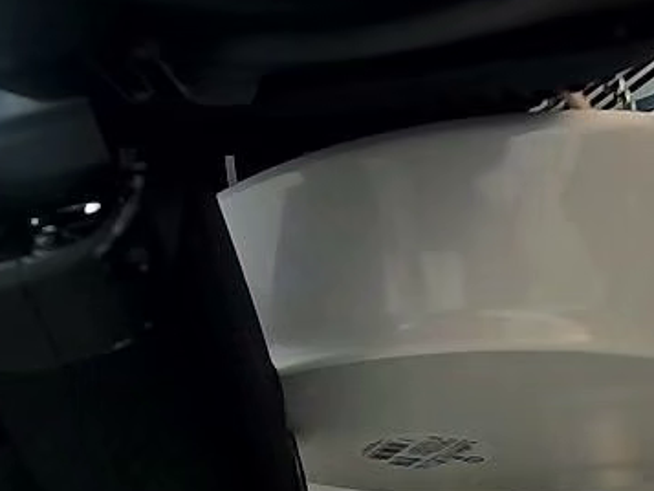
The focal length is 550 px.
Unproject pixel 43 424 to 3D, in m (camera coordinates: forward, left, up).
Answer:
(0.061, 0.033, -0.021)

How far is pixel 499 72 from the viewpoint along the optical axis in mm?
64

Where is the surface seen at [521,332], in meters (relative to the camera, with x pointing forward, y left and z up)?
(0.081, -0.028, -0.013)

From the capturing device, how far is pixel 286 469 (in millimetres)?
80

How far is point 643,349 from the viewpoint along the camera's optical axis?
0.271 ft

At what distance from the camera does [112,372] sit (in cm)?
5.8

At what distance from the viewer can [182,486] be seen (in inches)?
2.67

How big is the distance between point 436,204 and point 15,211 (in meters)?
0.06

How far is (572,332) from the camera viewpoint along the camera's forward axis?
81mm

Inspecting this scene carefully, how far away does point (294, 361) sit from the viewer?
89 millimetres

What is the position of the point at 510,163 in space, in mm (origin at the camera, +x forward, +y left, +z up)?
(82, -26, 11)

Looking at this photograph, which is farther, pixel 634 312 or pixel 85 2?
pixel 634 312

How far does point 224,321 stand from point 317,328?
0.03m

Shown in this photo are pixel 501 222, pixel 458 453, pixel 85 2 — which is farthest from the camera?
pixel 458 453

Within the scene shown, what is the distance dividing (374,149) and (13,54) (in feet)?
0.16

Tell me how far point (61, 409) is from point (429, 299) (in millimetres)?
52

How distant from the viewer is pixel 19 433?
62 mm

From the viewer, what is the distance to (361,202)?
0.09m

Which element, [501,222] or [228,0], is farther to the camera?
[501,222]

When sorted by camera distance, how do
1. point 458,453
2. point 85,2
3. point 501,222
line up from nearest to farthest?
1. point 85,2
2. point 501,222
3. point 458,453

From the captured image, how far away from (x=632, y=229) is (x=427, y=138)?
3.2cm

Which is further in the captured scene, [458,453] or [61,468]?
[458,453]

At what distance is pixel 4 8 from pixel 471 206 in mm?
61
